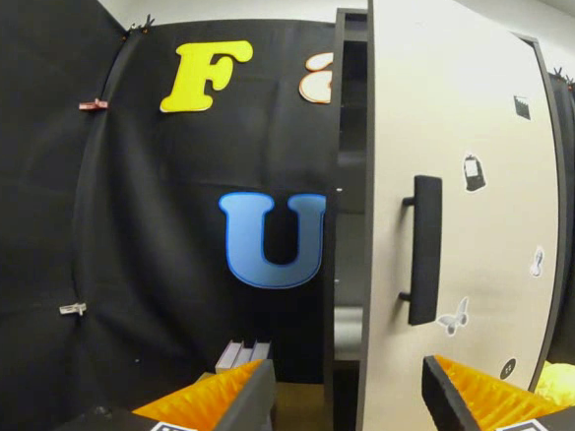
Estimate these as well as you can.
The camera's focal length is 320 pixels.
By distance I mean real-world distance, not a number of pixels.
Q: I'm wondering how far point (154, 156) is from point (259, 67).
A: 0.463 meters or so.
Q: Where along the depth axis is point (248, 287), counting from the camera?
A: 0.854 meters.
Q: Point (216, 253) — depth?
A: It's roughly 0.868 meters from the lens.
